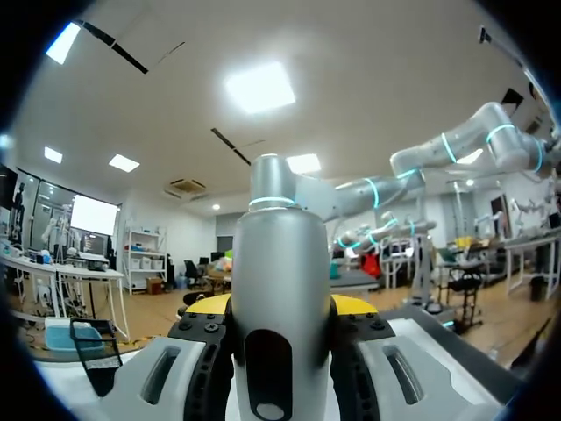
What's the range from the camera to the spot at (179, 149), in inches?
It's 99.3 in away.
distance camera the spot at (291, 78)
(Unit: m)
It's about 1.515 m away.
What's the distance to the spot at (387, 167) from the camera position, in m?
Approximately 3.329 m.
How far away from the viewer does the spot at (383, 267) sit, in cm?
That's 417.6 cm.
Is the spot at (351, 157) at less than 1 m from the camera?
No
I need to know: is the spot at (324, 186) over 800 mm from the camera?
No
